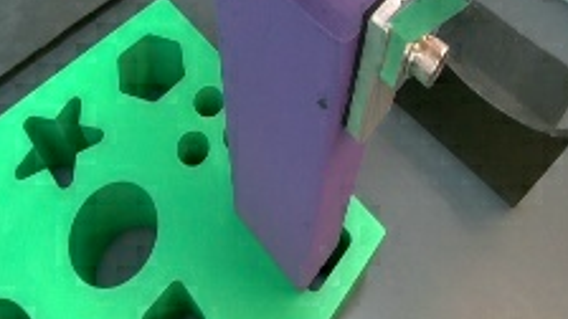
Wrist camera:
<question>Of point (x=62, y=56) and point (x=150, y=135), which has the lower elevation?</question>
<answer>point (x=62, y=56)</answer>
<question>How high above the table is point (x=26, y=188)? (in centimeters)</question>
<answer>4.9 centimeters</answer>
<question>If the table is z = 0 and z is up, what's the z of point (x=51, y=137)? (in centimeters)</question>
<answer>3.2 centimeters</answer>
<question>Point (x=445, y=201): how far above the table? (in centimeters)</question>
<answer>0.0 centimeters</answer>
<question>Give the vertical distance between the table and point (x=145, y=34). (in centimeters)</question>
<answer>4.7 centimeters</answer>
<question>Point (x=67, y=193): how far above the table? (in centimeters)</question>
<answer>4.9 centimeters</answer>
